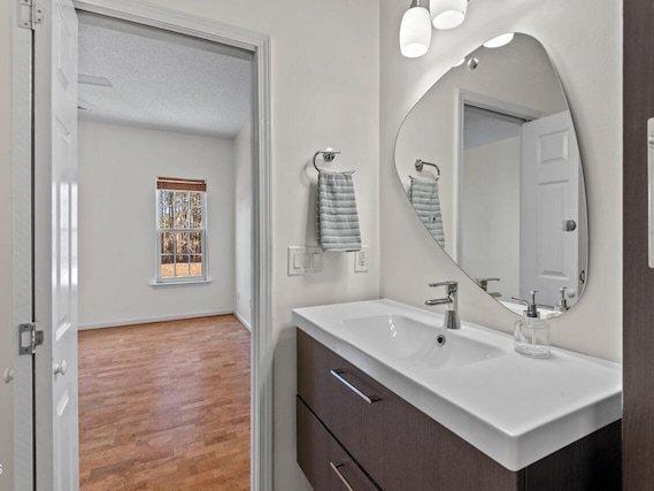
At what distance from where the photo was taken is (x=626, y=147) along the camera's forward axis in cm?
61

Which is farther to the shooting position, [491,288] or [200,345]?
[200,345]

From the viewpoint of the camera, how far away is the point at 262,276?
1.49m

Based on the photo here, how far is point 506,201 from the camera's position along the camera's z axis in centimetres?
114

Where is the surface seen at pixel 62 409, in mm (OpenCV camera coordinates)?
(-878, 547, 1156)

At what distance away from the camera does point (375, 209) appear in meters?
1.74

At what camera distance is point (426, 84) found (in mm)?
1431

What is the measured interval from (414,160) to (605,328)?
3.02 feet

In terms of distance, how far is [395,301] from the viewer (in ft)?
5.35

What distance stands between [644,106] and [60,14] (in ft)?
4.93

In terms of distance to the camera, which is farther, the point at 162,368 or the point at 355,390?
the point at 162,368

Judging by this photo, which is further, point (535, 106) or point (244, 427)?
point (244, 427)

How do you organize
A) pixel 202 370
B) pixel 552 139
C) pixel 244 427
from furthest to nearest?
pixel 202 370
pixel 244 427
pixel 552 139

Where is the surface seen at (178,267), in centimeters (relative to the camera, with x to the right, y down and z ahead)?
(-213, 31, 497)

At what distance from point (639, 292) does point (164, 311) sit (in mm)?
5096

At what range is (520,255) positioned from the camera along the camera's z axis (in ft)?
3.59

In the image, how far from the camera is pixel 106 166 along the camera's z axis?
443cm

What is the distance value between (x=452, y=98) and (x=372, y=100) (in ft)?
1.67

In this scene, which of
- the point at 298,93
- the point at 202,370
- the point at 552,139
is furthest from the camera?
the point at 202,370

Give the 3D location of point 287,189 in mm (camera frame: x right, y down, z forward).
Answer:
(-172, -250, 1528)

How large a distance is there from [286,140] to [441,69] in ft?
2.28

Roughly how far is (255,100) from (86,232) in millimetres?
3926

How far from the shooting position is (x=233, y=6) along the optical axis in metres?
1.44
